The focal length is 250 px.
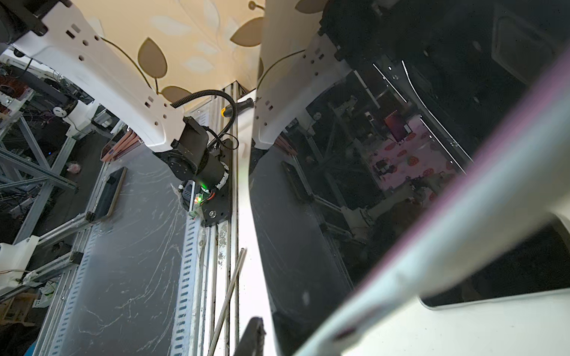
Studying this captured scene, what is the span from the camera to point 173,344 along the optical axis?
404 millimetres

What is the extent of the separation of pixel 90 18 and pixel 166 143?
16.33 inches

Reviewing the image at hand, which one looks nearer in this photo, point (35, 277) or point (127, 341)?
point (127, 341)

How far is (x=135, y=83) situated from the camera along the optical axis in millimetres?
358

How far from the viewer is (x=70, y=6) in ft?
0.960

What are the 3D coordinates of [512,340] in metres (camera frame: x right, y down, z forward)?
(0.213, 0.143, 0.233)

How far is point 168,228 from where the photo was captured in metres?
0.552

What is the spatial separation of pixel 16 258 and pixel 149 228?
0.527 meters

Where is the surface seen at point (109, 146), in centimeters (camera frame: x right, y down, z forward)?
(-62.8, -10.4, 90.1)

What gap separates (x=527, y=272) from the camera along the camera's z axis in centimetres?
24.4

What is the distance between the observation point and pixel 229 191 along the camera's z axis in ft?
1.667

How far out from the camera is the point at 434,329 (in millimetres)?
263

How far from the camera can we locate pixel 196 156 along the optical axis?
17.69 inches

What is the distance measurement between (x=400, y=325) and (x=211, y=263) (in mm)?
311

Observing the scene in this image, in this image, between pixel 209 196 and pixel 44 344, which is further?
pixel 44 344

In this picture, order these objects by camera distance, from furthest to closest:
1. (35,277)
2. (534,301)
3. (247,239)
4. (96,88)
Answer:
(35,277)
(247,239)
(96,88)
(534,301)

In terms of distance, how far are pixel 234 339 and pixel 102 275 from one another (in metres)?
0.421

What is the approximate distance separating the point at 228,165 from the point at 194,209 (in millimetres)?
111

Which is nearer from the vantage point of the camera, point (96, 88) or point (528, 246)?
point (528, 246)

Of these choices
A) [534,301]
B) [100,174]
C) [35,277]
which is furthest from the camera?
[100,174]

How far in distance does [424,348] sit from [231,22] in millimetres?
683

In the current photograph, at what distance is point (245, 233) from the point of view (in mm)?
447

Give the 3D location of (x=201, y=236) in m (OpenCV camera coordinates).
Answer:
(-0.162, 0.107, 0.488)
